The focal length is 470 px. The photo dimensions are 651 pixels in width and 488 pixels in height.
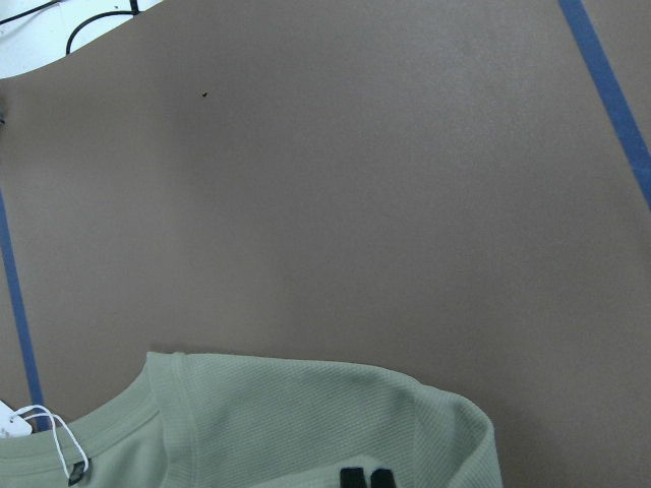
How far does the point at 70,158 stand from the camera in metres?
0.34

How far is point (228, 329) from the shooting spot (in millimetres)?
289

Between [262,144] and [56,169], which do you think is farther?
[56,169]

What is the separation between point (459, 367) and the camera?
9.79 inches

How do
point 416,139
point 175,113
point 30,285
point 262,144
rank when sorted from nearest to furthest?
point 416,139 → point 262,144 → point 175,113 → point 30,285

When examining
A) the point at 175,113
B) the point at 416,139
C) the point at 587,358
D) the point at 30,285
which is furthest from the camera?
the point at 30,285

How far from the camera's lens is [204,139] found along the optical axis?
307 mm

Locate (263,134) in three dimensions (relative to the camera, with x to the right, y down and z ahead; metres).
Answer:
(-0.039, -0.068, 0.295)

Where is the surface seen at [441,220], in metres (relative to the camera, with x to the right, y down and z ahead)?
(0.063, -0.012, 0.259)

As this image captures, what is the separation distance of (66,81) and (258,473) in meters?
0.30

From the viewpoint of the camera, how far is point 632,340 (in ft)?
0.75

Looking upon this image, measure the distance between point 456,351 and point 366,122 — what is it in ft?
0.46

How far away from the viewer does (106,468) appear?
302mm

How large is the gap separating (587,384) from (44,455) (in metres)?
0.34

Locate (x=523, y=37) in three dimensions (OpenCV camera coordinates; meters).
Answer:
(0.107, -0.112, 0.256)

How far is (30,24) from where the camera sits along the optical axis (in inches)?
19.45

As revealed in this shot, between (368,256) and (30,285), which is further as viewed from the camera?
(30,285)

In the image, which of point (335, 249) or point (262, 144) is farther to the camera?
point (262, 144)

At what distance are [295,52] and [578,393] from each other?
0.25 meters

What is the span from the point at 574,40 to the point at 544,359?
16.8cm

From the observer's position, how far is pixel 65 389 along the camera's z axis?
1.045 feet

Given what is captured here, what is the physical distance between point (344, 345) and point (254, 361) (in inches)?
2.17

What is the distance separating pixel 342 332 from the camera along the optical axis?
0.27 meters
